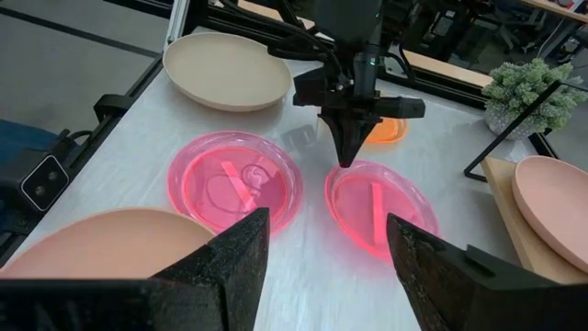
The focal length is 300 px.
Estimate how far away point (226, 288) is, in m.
0.064
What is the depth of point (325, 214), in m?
0.362
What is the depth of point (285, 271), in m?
0.305
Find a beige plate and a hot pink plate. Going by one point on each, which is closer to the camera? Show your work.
Beige plate: pixel (223, 70), depth ~ 49.5 cm
Hot pink plate: pixel (233, 175), depth ~ 36.2 cm
Comparison: 36.2 < 49.5
Closer: hot pink plate
